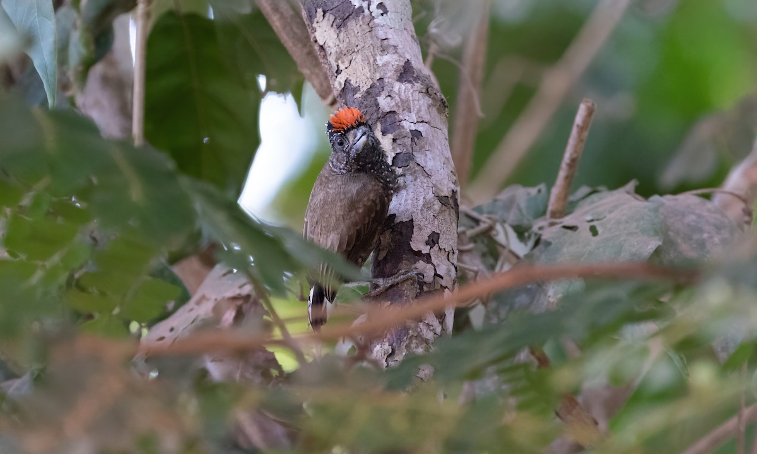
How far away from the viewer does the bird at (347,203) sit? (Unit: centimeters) 44.1 centimeters
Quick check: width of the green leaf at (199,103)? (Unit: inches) 2.0 inches
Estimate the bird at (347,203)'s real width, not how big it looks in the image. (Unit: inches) 1.2 inches
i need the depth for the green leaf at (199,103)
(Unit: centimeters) 48.8 centimeters
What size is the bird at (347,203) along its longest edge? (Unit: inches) 3.5 inches
